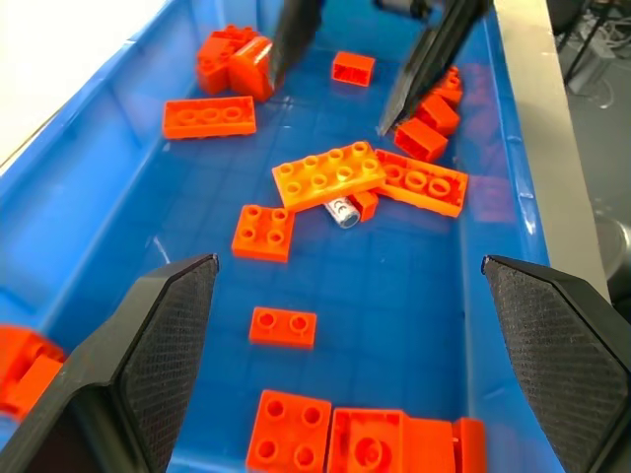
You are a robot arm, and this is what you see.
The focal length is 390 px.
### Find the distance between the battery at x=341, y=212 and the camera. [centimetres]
22.2 cm

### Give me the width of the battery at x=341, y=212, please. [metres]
0.014 m

